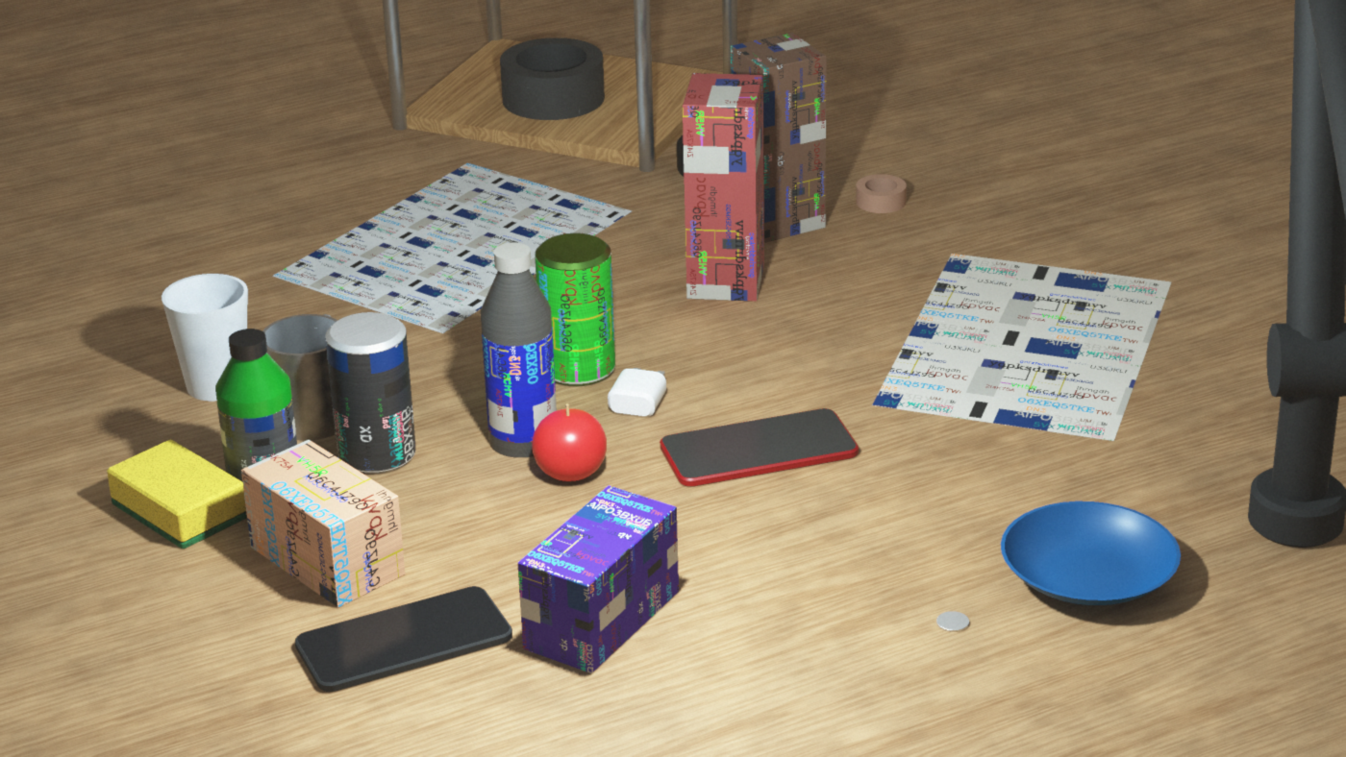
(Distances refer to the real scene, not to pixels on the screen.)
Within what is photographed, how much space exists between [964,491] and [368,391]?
0.494 metres

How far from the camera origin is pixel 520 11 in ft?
10.020

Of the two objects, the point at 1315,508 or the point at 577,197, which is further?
the point at 577,197

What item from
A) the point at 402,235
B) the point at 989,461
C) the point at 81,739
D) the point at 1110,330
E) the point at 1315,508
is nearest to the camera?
the point at 81,739

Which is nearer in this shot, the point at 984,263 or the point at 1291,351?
the point at 1291,351

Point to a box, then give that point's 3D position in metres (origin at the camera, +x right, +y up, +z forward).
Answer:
[324,523], at (-0.264, -0.110, 1.973)

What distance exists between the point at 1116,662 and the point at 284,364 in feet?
2.429

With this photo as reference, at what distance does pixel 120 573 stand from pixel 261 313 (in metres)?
0.429

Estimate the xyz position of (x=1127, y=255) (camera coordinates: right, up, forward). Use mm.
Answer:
(433, 118, 2483)

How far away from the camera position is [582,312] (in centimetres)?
225.0

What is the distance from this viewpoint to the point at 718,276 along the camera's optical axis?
241.0 cm

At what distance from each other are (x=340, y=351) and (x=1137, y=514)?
65.2cm

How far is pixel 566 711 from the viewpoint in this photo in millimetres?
1885

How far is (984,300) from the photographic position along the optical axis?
94.91 inches

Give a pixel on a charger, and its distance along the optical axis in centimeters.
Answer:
[637, 392], 223.1 centimeters

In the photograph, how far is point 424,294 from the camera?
2446 millimetres

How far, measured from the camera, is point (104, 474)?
2182 mm

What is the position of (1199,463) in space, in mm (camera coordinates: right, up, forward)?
(436, -71, 2157)

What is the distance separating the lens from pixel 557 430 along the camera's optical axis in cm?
212.5
